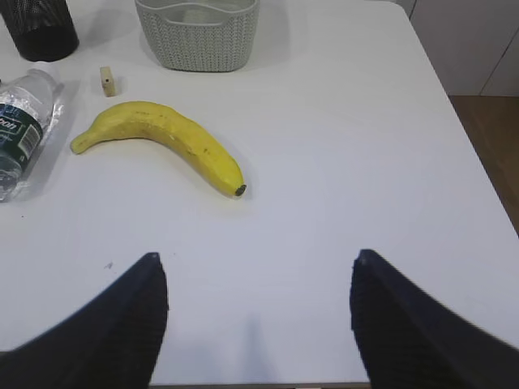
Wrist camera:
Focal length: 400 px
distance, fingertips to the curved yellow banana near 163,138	33.2 centimeters.
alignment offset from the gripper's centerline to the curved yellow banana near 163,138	9.5 centimeters left / 6.4 centimeters down.
